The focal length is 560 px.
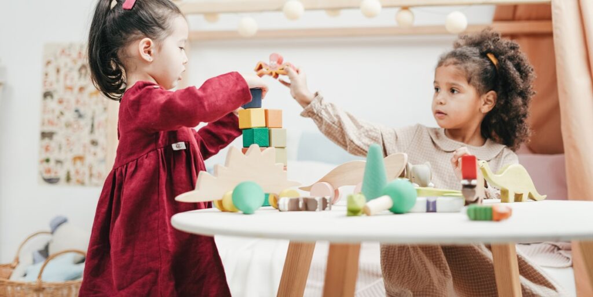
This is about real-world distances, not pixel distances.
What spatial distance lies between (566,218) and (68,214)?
2.22 m

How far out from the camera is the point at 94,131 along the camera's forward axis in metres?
2.40

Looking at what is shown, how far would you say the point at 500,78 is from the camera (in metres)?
1.47

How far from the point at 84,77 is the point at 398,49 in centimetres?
132

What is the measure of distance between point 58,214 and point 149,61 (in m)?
1.73

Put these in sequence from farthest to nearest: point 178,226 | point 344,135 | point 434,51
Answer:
point 434,51, point 344,135, point 178,226

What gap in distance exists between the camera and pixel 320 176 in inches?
73.5

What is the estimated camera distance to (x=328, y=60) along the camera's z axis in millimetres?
2258

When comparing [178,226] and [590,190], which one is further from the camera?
[590,190]

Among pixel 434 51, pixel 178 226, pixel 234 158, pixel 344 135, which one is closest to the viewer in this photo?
pixel 178 226

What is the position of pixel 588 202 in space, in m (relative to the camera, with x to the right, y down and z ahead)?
(0.48, 0.09, 0.93)

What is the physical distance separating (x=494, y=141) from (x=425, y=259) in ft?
1.45

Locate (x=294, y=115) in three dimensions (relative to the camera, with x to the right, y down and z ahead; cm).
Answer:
(-1, -13, 228)

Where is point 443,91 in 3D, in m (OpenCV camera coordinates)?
(0.37, -0.14, 1.43)

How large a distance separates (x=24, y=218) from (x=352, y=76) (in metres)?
1.56

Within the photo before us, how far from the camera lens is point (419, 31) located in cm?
209

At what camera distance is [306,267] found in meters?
0.93

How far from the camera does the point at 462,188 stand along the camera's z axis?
76 centimetres

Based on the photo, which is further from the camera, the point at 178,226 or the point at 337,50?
the point at 337,50

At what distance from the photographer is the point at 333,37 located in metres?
2.24

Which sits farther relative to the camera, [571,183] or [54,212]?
[54,212]

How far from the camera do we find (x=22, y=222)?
2.48 metres

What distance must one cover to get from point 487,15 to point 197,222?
6.10 feet
